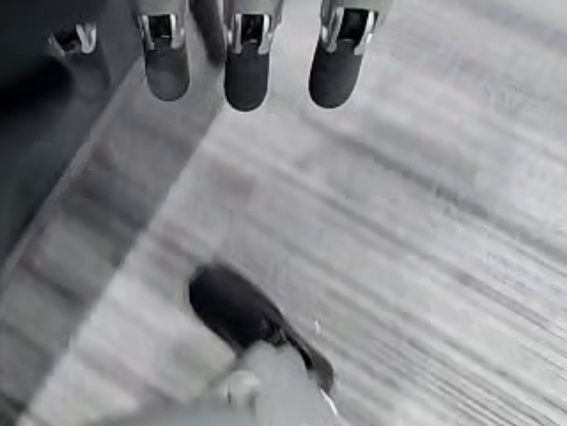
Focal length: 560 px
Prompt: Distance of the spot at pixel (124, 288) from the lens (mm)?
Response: 596

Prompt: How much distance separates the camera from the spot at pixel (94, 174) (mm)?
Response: 610

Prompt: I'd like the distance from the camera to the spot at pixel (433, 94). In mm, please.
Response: 627

